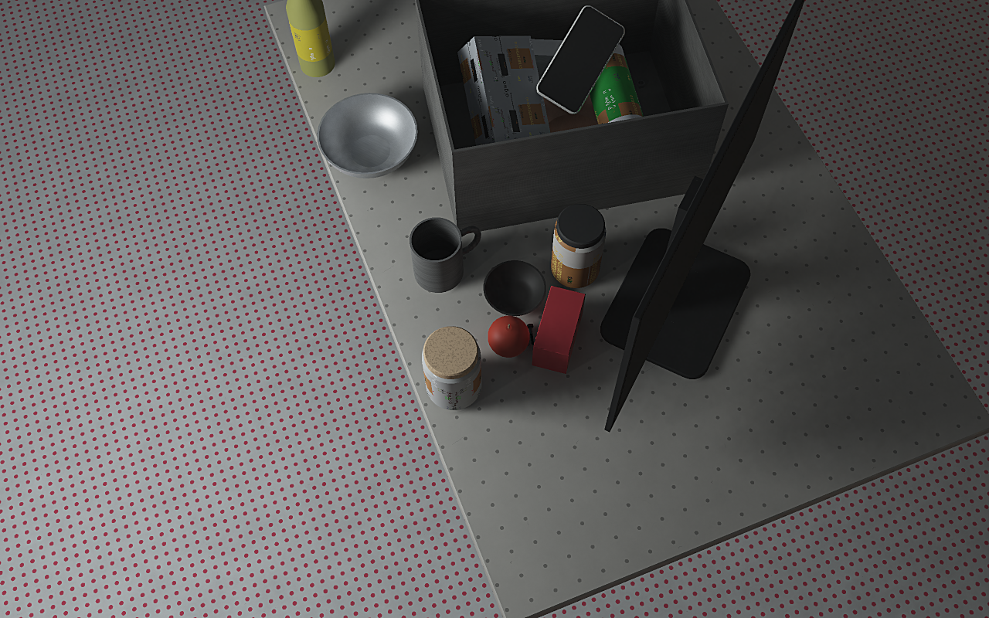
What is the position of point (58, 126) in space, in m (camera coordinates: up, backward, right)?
(0.466, -2.671, -1.112)

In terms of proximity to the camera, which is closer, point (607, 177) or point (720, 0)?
point (607, 177)

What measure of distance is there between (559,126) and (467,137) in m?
0.152

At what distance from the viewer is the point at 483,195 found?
1.561 metres

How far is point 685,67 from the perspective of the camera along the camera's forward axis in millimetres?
1633

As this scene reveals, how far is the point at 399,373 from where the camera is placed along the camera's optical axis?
92.58 inches

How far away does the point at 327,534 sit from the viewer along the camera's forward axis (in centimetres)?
218.3

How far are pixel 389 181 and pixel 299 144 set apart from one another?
1.024 metres

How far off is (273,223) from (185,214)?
0.220 metres

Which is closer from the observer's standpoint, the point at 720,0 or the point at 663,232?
the point at 663,232

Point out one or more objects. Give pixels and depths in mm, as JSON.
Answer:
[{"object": "jar", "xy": [578, 246], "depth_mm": 1491}, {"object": "box", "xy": [502, 88], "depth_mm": 1532}]

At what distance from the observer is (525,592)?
1.390 metres

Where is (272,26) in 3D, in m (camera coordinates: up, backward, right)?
(0.498, -1.847, -0.391)

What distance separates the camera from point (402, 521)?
2.196m

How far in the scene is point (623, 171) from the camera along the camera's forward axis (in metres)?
1.583

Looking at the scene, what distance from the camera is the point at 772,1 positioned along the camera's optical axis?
112.52 inches

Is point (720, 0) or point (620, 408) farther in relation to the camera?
point (720, 0)

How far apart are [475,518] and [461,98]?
72.3cm
